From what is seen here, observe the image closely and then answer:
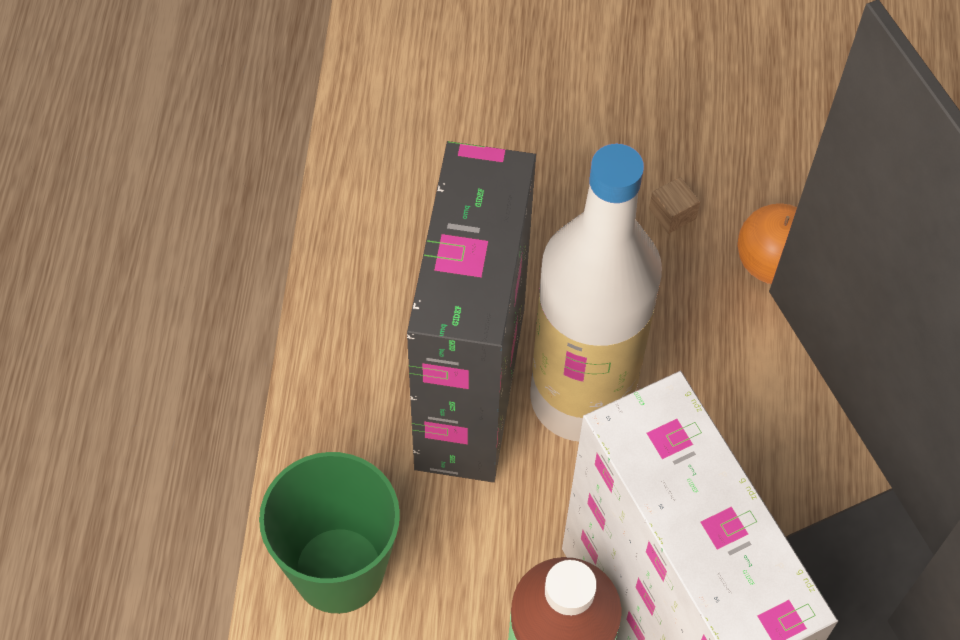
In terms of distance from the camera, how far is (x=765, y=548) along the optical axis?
0.938 meters

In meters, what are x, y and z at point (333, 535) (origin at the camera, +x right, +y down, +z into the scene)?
(-0.102, 0.150, 1.168)

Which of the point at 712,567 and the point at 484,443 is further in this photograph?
the point at 484,443

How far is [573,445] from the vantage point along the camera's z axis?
120.7cm

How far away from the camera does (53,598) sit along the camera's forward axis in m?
1.930

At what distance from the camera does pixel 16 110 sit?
7.392 ft

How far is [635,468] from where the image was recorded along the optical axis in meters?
0.960

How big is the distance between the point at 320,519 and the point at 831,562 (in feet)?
1.159

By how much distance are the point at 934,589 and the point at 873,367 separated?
14.3cm

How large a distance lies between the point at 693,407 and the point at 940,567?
0.628 ft

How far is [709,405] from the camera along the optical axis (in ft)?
4.016

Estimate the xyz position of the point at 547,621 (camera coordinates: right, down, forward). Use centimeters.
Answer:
(4.1, 18.2, 101.4)

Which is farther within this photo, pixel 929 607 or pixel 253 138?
pixel 253 138

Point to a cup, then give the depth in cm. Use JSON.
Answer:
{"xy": [331, 528], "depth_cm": 116.8}

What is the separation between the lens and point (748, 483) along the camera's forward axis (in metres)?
0.957

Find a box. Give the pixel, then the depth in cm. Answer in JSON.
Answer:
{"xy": [469, 309], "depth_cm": 101.8}

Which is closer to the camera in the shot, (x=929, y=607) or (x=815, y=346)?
(x=929, y=607)

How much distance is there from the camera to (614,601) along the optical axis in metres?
1.035

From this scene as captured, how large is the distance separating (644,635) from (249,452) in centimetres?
104.0
